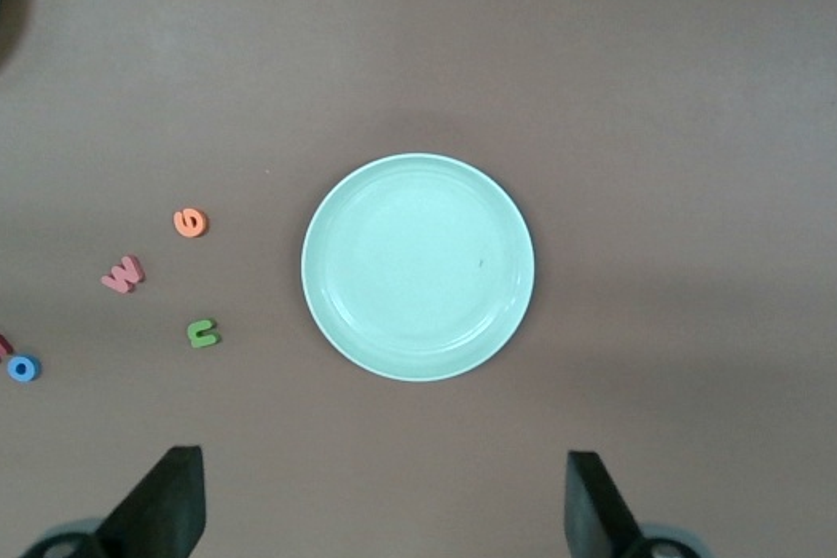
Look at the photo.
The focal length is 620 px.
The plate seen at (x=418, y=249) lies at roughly fifty-five centimetres from the camera.
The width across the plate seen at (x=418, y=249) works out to twenty centimetres.
